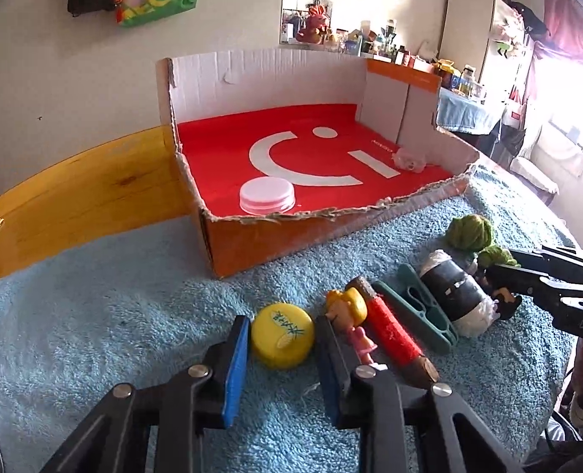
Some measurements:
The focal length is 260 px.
viewer distance to the round yellow plastic cap at (282, 335): 0.11 m
lens-to-fluffy blue towel at (112, 324) distance: 0.11 m
farther-by pixel (433, 322) vs pixel (342, 460): 0.04 m
depth to pixel (393, 220): 0.20 m
lens-to-pixel (368, 337) distance: 0.12 m
deeper of pixel (283, 152) and pixel (93, 215): pixel (283, 152)
